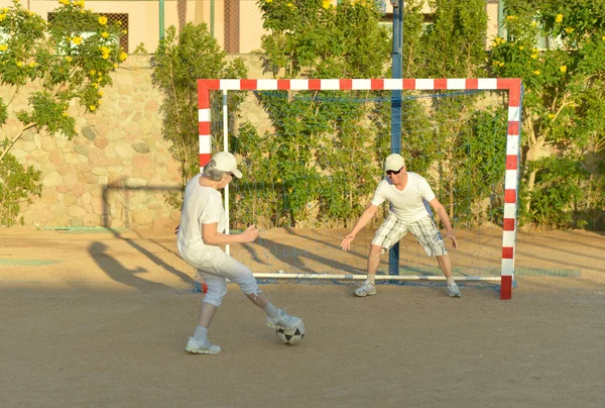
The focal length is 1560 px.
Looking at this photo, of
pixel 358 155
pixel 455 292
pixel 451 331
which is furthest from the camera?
pixel 358 155

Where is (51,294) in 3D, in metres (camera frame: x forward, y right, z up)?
(14.73, -2.36, -0.85)

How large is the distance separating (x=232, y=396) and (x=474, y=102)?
14.2m

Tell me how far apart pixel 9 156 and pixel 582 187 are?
28.1 ft

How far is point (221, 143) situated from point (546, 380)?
1261 cm

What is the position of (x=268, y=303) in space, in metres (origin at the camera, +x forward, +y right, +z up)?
(11.43, -0.25, -0.73)

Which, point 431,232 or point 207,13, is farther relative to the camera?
point 207,13

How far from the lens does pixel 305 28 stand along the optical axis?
23.0 meters

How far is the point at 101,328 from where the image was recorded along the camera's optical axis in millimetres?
12329

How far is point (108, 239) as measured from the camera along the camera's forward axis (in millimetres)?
21508

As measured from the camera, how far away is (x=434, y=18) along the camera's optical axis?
23482 millimetres

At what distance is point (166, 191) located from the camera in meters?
23.7

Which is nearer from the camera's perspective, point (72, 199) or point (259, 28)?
point (72, 199)

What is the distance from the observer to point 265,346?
450 inches

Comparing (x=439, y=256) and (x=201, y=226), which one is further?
(x=439, y=256)

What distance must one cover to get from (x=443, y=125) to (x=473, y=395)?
1362 centimetres

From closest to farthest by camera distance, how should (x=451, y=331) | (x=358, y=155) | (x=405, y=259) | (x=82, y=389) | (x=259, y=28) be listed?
(x=82, y=389), (x=451, y=331), (x=405, y=259), (x=358, y=155), (x=259, y=28)

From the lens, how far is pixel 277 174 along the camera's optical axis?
74.9ft

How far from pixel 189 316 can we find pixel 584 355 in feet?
12.3

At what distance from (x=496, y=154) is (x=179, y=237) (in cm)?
1207

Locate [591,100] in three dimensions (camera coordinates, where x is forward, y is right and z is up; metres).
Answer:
(22.62, 4.19, 1.50)

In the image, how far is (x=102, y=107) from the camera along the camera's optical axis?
934 inches

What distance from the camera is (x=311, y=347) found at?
37.2 feet
